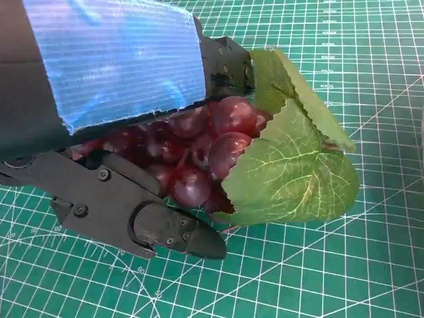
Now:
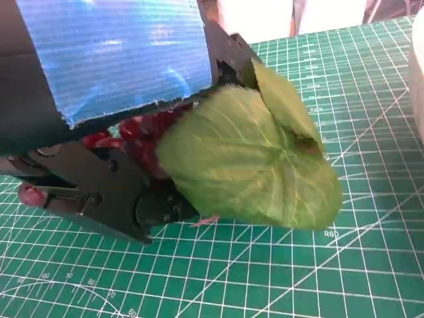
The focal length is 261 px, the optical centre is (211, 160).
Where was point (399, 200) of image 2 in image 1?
[387, 194]
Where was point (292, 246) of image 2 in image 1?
[286, 226]
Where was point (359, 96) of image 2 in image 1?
[372, 77]
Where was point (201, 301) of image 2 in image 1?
[203, 266]
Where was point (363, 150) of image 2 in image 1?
[365, 140]
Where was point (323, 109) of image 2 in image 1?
[334, 87]
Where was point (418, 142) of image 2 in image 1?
[417, 138]
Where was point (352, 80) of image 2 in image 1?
[369, 56]
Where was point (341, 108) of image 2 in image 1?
[351, 89]
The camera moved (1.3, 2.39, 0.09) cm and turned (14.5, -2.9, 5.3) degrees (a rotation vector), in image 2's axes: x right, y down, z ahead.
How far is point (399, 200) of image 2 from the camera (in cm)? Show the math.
Same point in image 1: (387, 194)
Lens distortion: small
Corrected for the turn = (387, 194) rotated by (-14.5, 2.9, -5.3) degrees = (425, 248)
Parallax in y = 248 - 200 = 48 px
Pixels from centre = 248 - 160 = 88 px
Depth = (focal length * move down - pixels from centre * move ahead) / parallax = (261 * 2.39 - 88 * 0.09) / 48 = (623.79 - 7.92) / 48 = 615.87 / 48 = 12.8 cm
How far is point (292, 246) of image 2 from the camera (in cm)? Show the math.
Same point in image 1: (286, 226)
Lens distortion: small
Corrected for the turn = (286, 226) rotated by (-14.5, 2.9, -5.3) degrees = (319, 296)
Parallax in y = 296 - 246 = 50 px
Pixels from centre = 296 - 160 = 136 px
Depth = (focal length * move down - pixels from centre * move ahead) / parallax = (261 * 2.39 - 136 * 0.09) / 50 = (623.79 - 12.24) / 50 = 611.55 / 50 = 12.2 cm
